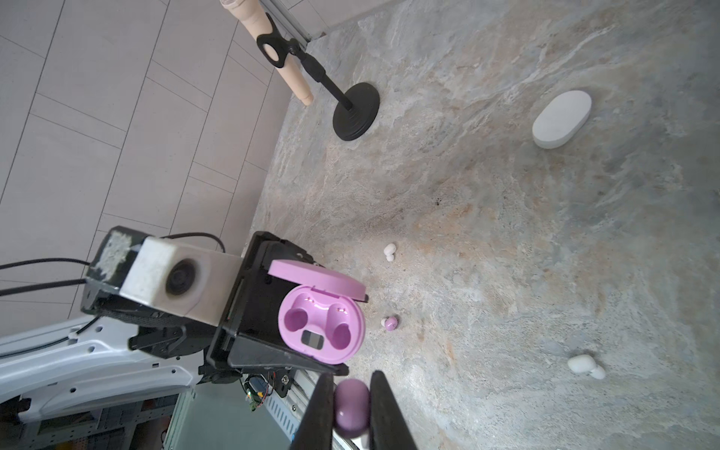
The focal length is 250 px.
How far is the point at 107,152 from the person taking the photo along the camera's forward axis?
551mm

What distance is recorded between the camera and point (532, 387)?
0.277m

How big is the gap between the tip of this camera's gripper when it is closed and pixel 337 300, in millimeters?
63

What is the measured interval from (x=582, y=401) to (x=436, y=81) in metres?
0.450

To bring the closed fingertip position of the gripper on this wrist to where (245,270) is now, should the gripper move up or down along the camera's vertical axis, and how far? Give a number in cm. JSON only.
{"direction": "up", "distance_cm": 2.7}

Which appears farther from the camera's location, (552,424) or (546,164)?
(546,164)

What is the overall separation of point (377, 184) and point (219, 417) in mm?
646

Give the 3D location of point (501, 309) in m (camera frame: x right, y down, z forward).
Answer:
(0.187, 0.081, 0.309)

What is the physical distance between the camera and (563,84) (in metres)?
0.316

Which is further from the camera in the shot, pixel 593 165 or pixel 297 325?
pixel 593 165

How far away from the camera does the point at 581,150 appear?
29.3 cm

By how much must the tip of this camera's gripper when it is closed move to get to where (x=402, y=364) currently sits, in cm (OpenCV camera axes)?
(7.9, 12.3, 27.7)

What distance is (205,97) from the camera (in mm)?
649

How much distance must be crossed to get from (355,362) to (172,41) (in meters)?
0.763

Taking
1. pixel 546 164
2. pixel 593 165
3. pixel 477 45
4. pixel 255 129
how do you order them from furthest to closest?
1. pixel 255 129
2. pixel 477 45
3. pixel 546 164
4. pixel 593 165

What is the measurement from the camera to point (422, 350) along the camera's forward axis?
358mm

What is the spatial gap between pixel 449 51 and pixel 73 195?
786 millimetres

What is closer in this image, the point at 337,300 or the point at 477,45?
the point at 337,300

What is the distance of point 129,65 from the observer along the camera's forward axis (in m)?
0.543

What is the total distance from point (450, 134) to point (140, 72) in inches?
26.36

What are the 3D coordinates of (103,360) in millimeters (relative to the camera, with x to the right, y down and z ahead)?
(-296, 136, 303)

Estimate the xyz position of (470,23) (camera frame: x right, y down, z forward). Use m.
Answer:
(0.199, -0.329, 0.413)

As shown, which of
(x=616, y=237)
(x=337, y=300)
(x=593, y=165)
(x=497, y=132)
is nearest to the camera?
(x=337, y=300)

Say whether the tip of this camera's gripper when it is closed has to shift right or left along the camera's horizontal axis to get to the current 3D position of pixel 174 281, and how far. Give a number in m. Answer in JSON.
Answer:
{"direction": "left", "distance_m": 0.098}

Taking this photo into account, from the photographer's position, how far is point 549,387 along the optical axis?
0.268 meters

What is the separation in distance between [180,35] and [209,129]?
0.629 feet

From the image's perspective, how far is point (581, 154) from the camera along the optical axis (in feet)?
0.958
